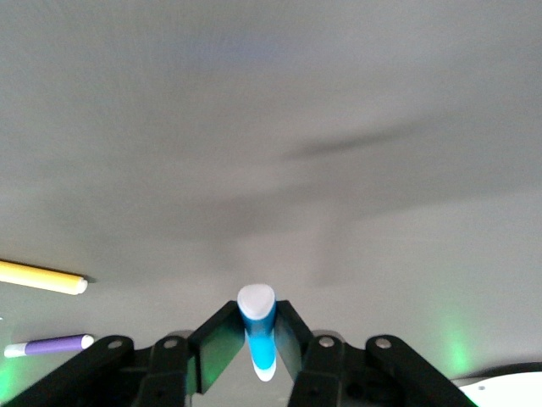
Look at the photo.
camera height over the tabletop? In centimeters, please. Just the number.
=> 14.3
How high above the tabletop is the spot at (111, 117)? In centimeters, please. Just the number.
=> 0.0
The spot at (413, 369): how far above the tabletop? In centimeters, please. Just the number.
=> 11.2
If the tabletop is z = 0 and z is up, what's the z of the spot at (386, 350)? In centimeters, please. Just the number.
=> 10.5
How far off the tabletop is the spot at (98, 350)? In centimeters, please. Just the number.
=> 10.7
